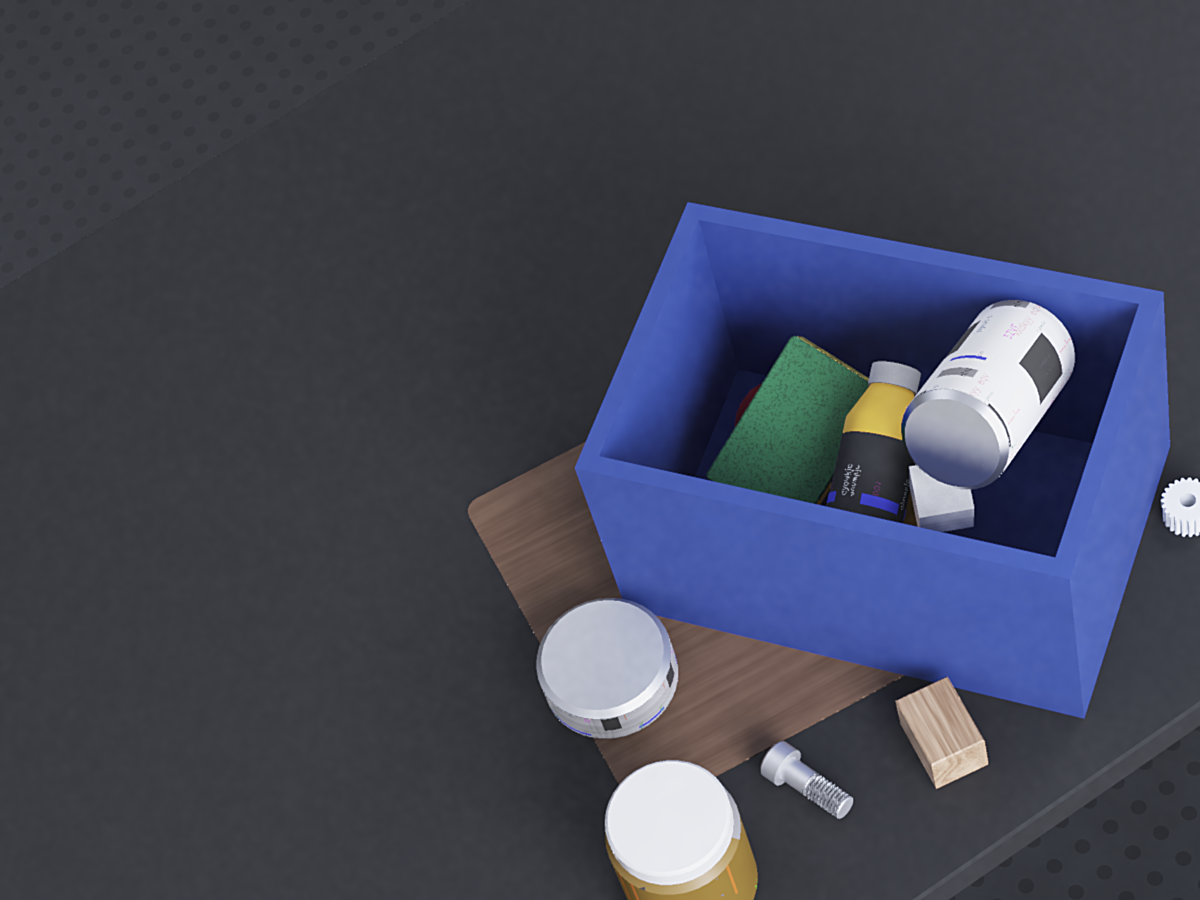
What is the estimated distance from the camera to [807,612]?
1.776 metres

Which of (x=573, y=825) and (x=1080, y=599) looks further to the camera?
(x=573, y=825)

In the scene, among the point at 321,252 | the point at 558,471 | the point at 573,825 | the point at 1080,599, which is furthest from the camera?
the point at 321,252

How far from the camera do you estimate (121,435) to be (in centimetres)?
201.4

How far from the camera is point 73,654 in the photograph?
192.5cm

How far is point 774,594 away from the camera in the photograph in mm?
1771

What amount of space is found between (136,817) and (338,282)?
418mm

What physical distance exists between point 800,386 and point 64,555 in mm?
526

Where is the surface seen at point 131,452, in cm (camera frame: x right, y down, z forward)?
(-32.2, 0.2, 200.5)

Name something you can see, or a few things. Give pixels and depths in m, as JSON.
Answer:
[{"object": "can", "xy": [988, 394], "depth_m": 1.662}]

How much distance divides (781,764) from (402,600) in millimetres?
291

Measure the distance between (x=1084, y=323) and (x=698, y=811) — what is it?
375 millimetres

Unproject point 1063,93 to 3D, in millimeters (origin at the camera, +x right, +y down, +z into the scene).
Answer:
(321, -247, 2021)

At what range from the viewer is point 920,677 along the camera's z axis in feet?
5.894

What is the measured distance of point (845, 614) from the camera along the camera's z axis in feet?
5.774

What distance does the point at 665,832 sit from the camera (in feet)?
5.477

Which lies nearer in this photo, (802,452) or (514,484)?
(802,452)

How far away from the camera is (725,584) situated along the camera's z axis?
1.784m
